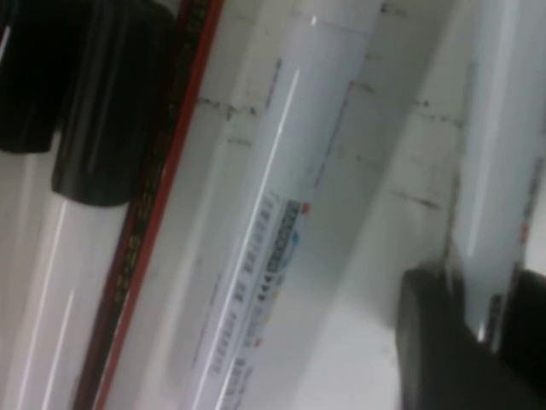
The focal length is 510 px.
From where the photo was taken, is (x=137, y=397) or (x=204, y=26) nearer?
(x=204, y=26)

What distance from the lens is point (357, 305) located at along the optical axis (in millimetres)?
125

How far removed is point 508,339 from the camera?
0.359 feet

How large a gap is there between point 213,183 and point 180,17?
35mm

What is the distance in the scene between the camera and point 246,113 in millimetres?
111

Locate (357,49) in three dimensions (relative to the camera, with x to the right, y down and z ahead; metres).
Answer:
(0.017, -0.030, 0.097)

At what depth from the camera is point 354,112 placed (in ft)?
0.359

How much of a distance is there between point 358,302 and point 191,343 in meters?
0.044

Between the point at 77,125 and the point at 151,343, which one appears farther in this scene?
the point at 151,343

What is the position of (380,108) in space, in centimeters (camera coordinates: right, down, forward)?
(2.4, -2.2, 10.9)

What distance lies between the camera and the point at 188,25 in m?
0.103

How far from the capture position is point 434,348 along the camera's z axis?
0.264 ft

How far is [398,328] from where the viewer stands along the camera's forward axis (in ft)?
0.371

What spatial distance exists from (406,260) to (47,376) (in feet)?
0.305

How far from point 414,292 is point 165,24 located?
7.0 cm

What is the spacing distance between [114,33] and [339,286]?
0.073 meters

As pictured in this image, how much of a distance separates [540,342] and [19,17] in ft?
0.394

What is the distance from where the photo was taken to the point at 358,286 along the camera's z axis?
0.122m

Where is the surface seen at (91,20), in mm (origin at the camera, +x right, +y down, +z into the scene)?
(-32, -35, 96)

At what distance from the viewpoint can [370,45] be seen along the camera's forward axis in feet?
0.327

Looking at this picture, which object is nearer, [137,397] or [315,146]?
[315,146]
